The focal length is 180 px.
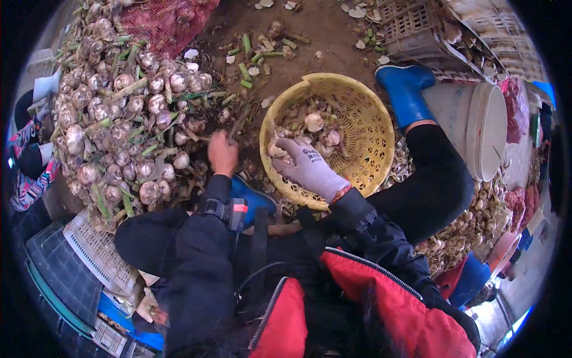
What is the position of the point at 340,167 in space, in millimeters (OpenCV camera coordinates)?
(173, -17, 553)

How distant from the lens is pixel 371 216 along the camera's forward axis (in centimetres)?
26.7

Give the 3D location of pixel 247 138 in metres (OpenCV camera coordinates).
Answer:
(-0.115, -0.106, 0.551)

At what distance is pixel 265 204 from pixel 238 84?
36.0 cm

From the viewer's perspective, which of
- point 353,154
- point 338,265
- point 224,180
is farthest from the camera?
point 353,154

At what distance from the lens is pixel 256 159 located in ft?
1.894

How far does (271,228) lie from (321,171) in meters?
0.217

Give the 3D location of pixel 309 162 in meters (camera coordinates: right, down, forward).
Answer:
(0.042, -0.018, 0.312)

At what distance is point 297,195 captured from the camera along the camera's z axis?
502mm

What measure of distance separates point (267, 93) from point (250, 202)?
31.7cm

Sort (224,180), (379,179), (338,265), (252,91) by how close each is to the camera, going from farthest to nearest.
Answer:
1. (252,91)
2. (379,179)
3. (224,180)
4. (338,265)

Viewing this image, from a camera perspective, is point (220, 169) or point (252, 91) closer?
point (220, 169)

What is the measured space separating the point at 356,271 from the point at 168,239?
29.6 centimetres

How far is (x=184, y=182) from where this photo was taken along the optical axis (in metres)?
0.515

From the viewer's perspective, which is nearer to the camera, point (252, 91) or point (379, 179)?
point (379, 179)

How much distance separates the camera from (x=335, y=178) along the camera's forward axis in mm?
297

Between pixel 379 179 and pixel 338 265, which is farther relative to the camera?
pixel 379 179

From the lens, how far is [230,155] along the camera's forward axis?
0.417m

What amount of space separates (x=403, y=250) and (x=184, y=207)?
641 mm

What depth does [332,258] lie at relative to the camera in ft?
0.734

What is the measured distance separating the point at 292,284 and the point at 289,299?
0.088ft

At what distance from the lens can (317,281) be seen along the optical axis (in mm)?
306

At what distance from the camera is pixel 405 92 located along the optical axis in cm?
40.0
